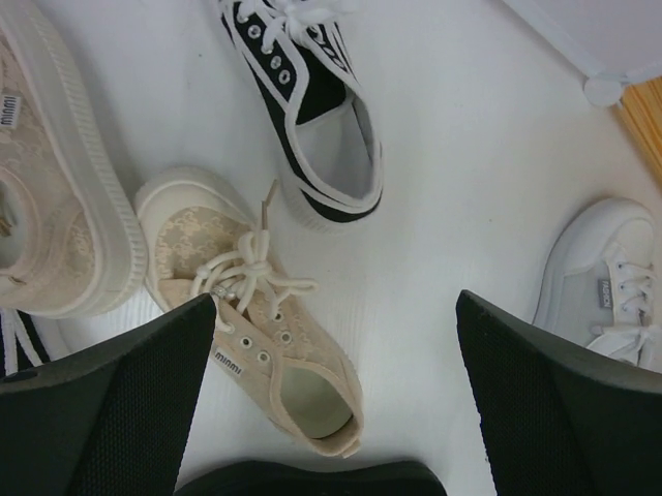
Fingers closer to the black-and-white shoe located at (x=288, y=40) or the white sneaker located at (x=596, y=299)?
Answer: The black-and-white shoe.
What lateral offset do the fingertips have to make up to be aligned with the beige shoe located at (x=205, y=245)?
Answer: 9.2 cm to the left.
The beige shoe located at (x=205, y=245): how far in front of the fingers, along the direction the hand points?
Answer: 10.7 cm.
